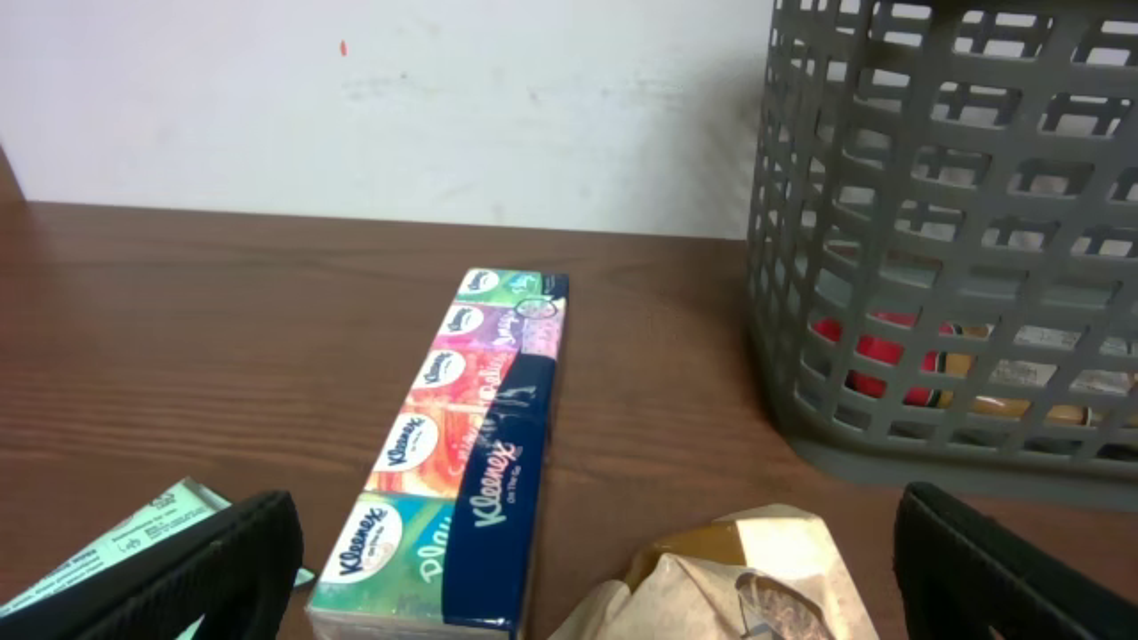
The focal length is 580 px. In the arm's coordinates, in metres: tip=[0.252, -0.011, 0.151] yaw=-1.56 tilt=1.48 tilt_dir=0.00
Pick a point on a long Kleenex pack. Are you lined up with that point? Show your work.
Long Kleenex pack: at (424, 575)
Where the gripper would land if it went straight down: below the picture
Gap right in the picture ≈ -0.046 m
Gap up in the picture ≈ 0.067 m
Picture right, in the arm's axes = (cos(yaw), sin(yaw)) = (cos(-1.56), sin(-1.56)) = (0.011, -1.000)
Picture up, in the arm's axes = (-sin(yaw), cos(yaw)) = (1.000, 0.011)
Move = gap right × picture right + gap up × picture up = -0.046 × (0.011, -1.000) + 0.067 × (1.000, 0.011) = (0.066, 0.047) m
Target = tip + move = (0.252, -0.011) + (0.066, 0.047) = (0.318, 0.036) m
Distance to move = √(0.066² + 0.047²) = 0.081 m
Lined up (within 0.02 m)? 0.081 ≥ 0.02, so no
